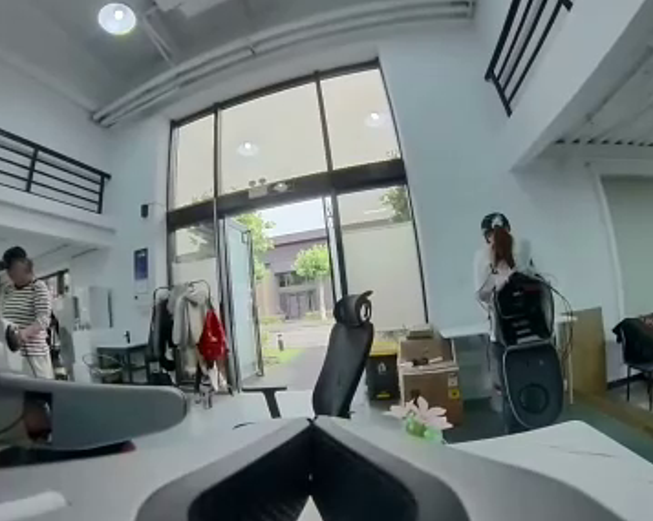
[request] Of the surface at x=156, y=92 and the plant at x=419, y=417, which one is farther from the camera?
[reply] The surface at x=156, y=92.
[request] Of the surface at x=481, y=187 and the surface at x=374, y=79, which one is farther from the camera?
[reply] The surface at x=374, y=79.
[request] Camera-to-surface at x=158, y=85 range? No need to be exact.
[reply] Around 334 centimetres.
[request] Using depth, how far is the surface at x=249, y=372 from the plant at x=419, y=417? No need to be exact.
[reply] Around 353 centimetres.
